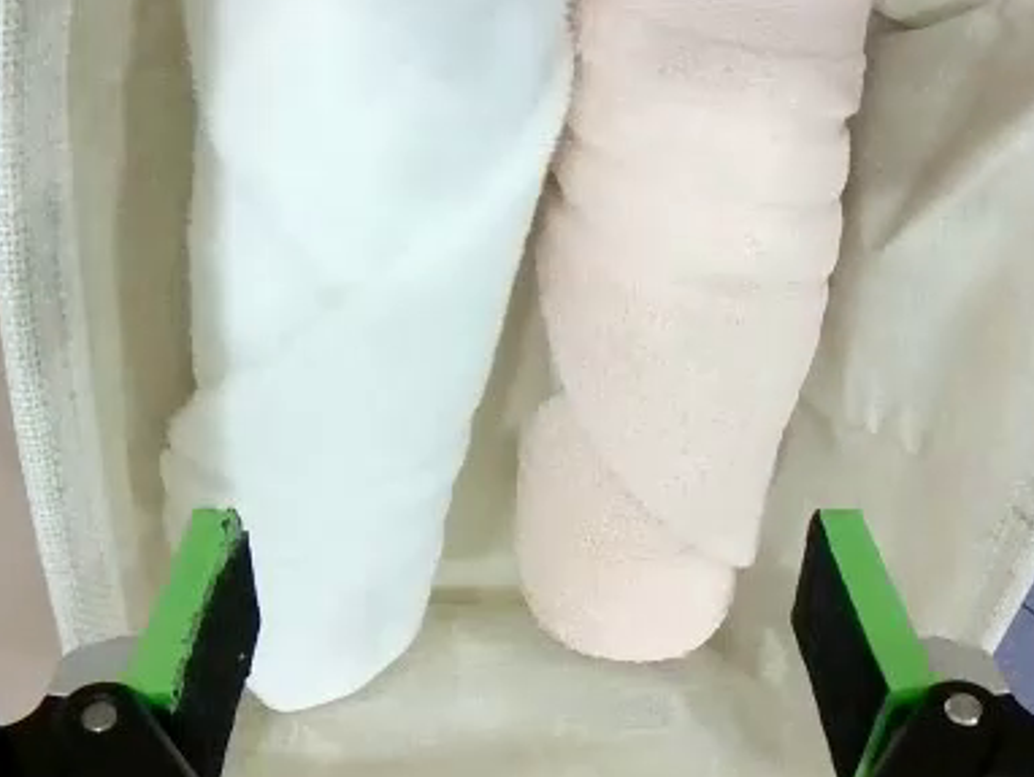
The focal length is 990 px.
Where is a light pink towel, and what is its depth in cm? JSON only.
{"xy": [691, 207], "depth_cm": 20.5}
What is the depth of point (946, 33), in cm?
23.7
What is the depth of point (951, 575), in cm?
23.9
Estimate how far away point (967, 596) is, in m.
0.232
